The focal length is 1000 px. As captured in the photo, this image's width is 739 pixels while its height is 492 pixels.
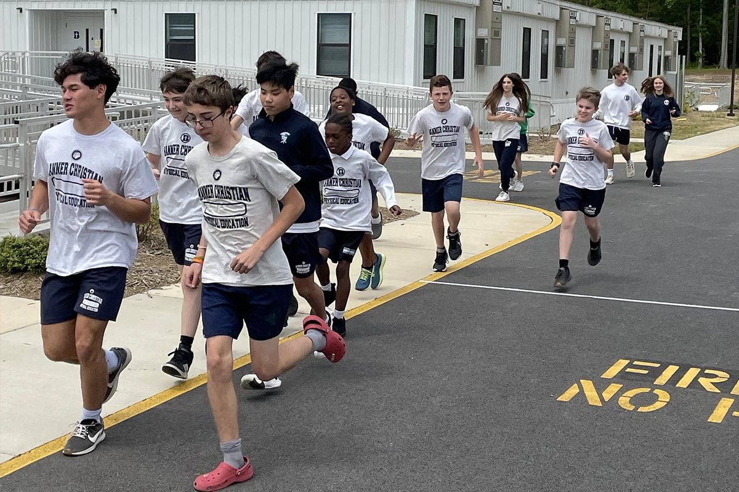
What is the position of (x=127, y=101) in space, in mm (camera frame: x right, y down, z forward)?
(-5213, -3115, 21562)

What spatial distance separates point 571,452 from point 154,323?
367cm

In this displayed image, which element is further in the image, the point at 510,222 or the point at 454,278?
the point at 510,222

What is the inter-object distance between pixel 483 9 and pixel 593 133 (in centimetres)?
2043

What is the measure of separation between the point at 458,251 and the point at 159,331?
3.56 meters

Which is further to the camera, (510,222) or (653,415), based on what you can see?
(510,222)

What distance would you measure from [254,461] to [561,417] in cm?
177

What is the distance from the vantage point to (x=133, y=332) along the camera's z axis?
727 centimetres

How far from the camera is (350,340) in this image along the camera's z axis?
23.9 feet

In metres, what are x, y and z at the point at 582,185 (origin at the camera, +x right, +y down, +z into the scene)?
(1.96, -0.56, 9.20)

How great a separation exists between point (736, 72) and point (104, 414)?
68.6 meters

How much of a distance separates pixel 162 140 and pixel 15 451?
234 centimetres

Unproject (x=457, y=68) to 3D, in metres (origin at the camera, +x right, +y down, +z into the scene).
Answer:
(2.51, -5.08, 28.61)

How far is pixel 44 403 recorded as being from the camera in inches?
226

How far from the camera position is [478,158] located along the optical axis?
10.3 meters

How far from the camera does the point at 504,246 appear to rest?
11312mm

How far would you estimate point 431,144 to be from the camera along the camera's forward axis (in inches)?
383

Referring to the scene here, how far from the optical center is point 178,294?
28.1 feet

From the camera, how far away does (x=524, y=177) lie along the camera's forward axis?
720 inches

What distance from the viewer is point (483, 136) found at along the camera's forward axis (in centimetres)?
2652

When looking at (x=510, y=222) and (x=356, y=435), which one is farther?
(x=510, y=222)

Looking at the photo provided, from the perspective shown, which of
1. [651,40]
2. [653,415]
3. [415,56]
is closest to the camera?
[653,415]

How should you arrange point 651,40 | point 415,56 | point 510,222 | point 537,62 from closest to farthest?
point 510,222 < point 415,56 < point 537,62 < point 651,40
